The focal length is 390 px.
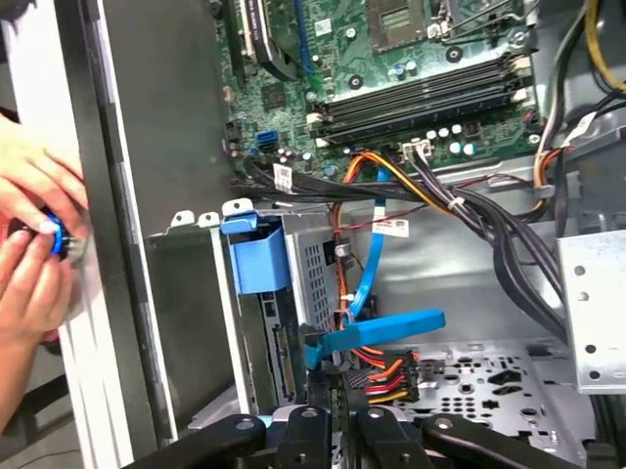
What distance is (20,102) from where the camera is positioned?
47.1cm

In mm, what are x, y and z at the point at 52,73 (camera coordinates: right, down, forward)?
(-301, -193, 447)

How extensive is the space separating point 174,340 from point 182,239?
0.065 meters

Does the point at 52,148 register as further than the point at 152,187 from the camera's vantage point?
Yes

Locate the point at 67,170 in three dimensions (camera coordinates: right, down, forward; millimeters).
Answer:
(-270, -76, 428)

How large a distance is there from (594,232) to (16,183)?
19.79 inches

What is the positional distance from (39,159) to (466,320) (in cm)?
45.9

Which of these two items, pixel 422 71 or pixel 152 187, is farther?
pixel 422 71

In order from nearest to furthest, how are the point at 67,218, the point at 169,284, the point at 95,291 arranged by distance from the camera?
the point at 169,284 < the point at 67,218 < the point at 95,291

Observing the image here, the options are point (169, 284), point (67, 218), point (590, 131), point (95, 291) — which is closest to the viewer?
point (590, 131)

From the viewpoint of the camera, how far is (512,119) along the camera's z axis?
276 millimetres

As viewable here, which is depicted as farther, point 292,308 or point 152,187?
point 152,187

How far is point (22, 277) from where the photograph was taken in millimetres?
390

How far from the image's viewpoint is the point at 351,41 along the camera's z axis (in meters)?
0.311

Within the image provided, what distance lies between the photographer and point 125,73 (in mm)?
216

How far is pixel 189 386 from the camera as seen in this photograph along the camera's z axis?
0.244 metres

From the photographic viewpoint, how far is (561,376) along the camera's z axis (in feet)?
0.799

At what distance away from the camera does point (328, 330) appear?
0.776ft

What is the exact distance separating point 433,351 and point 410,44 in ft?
0.803

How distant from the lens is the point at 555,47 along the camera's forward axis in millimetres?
270

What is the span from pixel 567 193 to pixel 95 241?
0.853 feet

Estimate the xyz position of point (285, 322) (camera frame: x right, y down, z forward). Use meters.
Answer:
(-0.013, 0.044, 0.201)

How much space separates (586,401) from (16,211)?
499 millimetres
